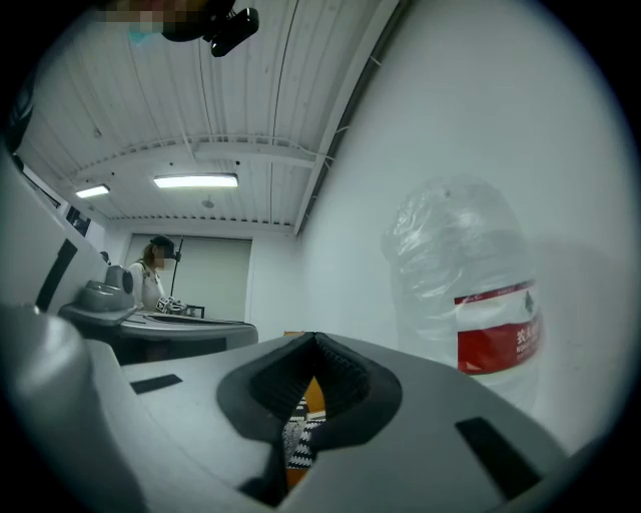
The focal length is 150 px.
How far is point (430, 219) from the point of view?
0.187 m

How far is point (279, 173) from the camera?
189.7cm

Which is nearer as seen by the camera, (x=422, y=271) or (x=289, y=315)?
(x=422, y=271)

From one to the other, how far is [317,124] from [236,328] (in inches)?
72.87

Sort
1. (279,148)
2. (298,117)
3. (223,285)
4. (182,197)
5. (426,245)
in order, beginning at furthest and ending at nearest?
(223,285), (182,197), (279,148), (298,117), (426,245)

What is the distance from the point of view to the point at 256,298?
2713mm

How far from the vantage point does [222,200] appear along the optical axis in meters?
2.312

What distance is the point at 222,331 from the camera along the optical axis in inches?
3.42

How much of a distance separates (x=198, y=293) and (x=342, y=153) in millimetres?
3409

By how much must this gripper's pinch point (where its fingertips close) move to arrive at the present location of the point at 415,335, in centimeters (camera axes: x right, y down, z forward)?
(15.3, 6.3, 8.5)

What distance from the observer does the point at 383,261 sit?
0.725m

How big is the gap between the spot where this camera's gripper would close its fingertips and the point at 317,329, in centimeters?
170.4

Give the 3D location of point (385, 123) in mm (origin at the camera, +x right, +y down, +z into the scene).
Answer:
(392, -792, 672)

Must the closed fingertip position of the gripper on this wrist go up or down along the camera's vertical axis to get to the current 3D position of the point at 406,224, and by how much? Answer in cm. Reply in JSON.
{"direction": "up", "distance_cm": 10.8}

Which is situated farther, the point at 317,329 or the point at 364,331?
the point at 317,329

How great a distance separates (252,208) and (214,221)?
1.044m

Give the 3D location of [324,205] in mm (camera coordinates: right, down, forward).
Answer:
(68, -645, 1804)

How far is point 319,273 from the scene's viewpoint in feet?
5.703

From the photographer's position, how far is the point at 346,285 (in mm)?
1108

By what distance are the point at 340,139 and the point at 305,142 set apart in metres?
0.391

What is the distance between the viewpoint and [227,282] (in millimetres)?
2772

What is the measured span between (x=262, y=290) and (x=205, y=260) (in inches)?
56.17

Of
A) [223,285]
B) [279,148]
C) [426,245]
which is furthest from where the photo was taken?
[223,285]

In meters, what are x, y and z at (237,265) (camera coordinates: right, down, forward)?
(-1.667, 0.142, 2.909)

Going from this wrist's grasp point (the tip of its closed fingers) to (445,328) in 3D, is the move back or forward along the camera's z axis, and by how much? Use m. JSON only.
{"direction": "forward", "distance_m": 0.040}

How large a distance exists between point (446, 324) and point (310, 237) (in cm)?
223.3

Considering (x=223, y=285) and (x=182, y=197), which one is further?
(x=223, y=285)
